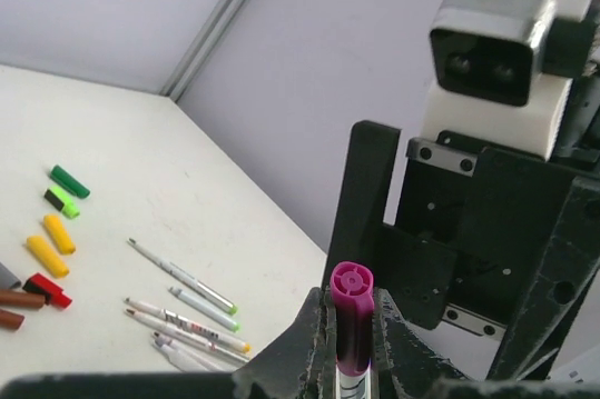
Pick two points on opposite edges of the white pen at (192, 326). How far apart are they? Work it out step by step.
True size ~ 12.8 cm
Edge pixels: (124, 300), (250, 349)
Apparent size = sqrt((250 - 124)**2 + (349 - 300)**2) = 135 px
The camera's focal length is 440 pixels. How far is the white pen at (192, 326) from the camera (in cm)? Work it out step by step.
Distance = focal length * true size / apparent size = 440 * 12.8 / 135 = 41.7 cm
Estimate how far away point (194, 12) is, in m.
0.75
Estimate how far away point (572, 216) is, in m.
0.16
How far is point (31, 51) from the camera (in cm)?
57.1
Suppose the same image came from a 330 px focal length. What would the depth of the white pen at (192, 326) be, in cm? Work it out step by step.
Distance = focal length * true size / apparent size = 330 * 12.8 / 135 = 31.3 cm
